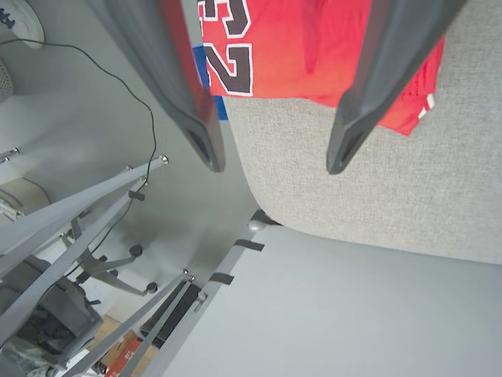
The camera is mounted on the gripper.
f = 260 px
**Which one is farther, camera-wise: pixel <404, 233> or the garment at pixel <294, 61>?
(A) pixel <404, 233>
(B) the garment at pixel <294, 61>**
A

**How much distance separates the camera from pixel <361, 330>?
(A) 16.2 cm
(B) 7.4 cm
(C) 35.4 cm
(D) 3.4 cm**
C

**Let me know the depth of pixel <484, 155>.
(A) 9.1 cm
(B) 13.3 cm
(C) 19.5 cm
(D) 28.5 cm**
C

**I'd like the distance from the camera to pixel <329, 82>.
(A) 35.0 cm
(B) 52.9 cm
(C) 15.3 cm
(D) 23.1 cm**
D

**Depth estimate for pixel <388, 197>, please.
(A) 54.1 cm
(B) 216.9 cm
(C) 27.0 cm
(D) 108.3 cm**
C

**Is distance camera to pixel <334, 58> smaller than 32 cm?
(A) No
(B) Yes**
B

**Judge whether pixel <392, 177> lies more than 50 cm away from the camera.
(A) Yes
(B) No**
B

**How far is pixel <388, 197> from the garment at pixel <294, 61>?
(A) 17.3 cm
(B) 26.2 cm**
A

